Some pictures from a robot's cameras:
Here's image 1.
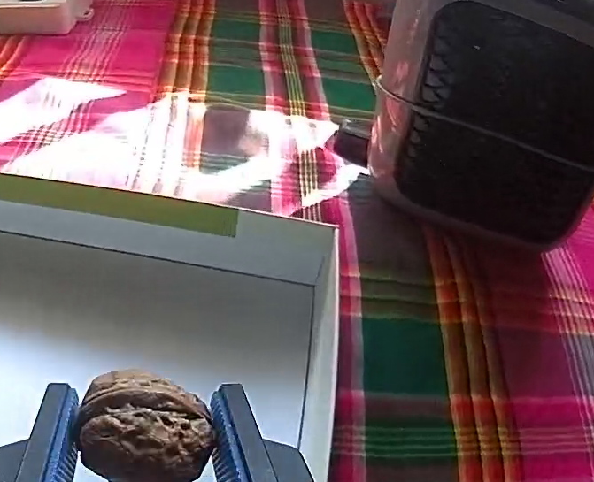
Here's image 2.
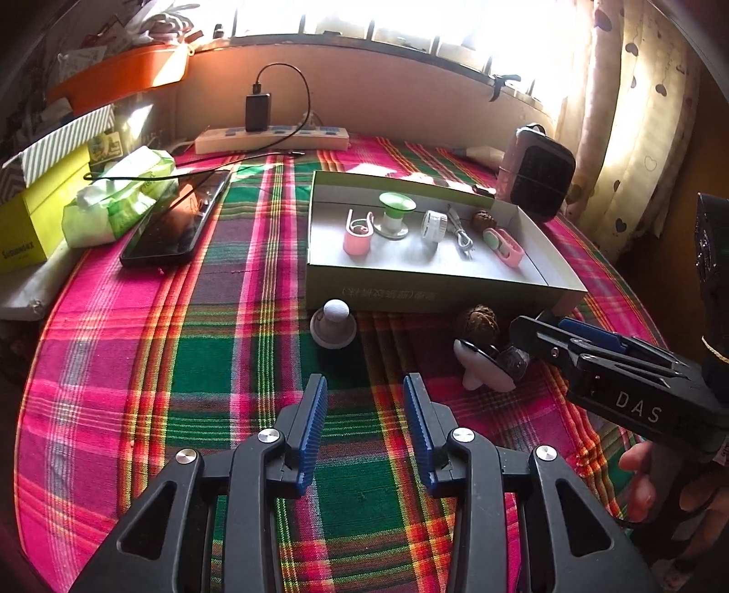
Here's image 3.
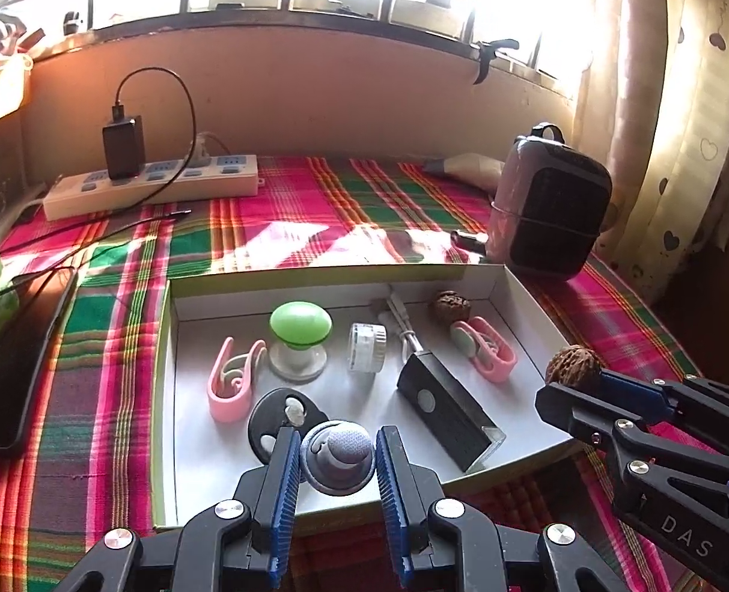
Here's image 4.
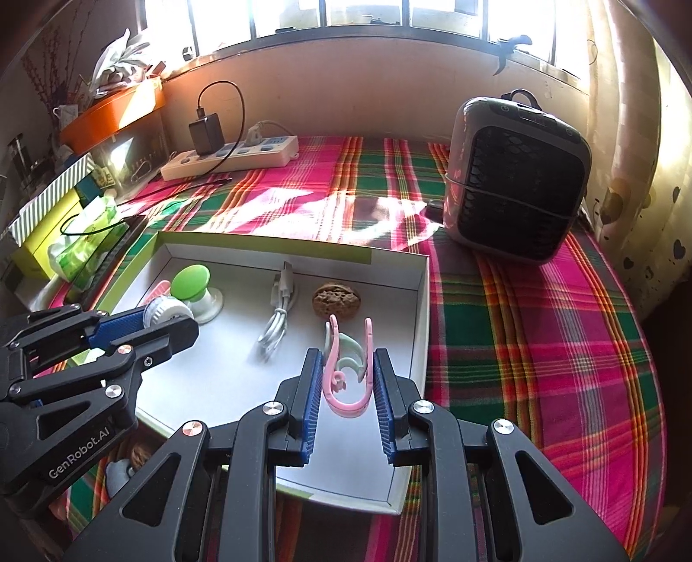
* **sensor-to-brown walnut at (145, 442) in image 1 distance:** 0.10 m
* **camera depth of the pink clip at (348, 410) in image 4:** 0.11 m
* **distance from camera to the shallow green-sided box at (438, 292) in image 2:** 0.17 m
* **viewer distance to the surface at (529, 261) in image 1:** 0.27 m
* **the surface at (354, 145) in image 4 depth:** 0.39 m
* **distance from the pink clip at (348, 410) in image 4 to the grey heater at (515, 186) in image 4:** 0.18 m
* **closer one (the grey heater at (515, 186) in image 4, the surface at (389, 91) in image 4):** the grey heater at (515, 186) in image 4
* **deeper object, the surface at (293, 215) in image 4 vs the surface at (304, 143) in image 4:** the surface at (304, 143) in image 4
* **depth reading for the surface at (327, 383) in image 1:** 0.16 m
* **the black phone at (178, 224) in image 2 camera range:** 0.20 m
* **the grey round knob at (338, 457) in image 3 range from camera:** 0.10 m
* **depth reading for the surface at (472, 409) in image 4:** 0.13 m
